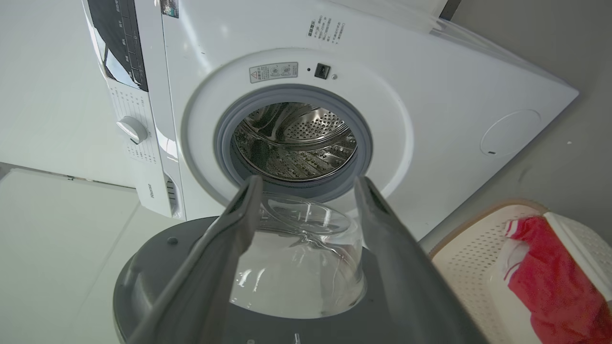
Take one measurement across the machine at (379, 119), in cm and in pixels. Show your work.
Physical span ≈ 84.0 cm
Edges: (114, 119), (552, 119)
Apparent span = 552 − 114 = 438 px
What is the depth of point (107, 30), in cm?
34.2
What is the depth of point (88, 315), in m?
0.881
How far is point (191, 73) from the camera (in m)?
0.379
